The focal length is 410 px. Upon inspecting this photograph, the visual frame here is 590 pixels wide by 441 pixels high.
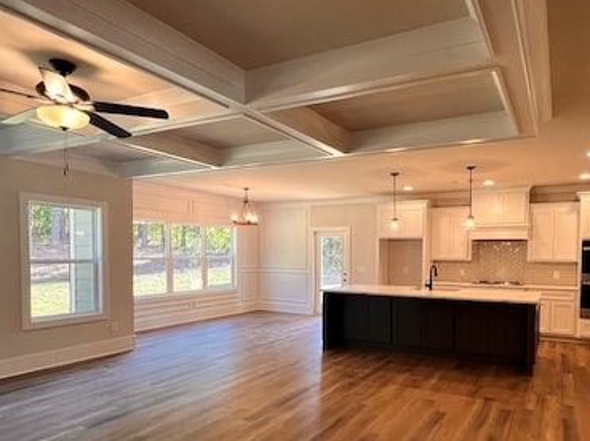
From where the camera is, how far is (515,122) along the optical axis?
328 cm

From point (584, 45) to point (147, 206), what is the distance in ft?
23.6

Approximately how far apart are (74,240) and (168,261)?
236 cm

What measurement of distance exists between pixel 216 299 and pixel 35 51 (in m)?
6.76

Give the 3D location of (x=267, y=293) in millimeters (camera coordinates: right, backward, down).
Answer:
(-589, -10181, 1857)

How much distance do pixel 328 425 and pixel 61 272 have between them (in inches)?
177

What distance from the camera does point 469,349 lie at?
500 centimetres

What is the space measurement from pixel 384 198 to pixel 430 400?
529 cm

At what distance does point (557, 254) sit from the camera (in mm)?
6234

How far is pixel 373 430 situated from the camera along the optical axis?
311 cm

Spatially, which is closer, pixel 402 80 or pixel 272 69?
pixel 402 80

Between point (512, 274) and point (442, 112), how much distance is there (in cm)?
454

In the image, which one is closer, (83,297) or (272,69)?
(272,69)

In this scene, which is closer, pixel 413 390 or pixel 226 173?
pixel 413 390

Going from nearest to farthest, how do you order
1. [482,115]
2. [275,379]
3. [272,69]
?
[272,69]
[482,115]
[275,379]

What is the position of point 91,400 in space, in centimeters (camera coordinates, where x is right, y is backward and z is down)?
(-195, -419, 180)

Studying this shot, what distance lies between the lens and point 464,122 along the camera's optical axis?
152 inches

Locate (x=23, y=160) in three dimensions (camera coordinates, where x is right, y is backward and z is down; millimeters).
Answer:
(-3230, -5662, -673)

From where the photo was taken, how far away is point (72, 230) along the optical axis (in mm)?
6241

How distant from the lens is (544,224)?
6397 mm

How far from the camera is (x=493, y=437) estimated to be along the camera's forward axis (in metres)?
2.88

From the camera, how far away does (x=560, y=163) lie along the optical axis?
502 centimetres

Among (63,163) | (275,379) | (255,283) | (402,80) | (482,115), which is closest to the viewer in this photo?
(402,80)
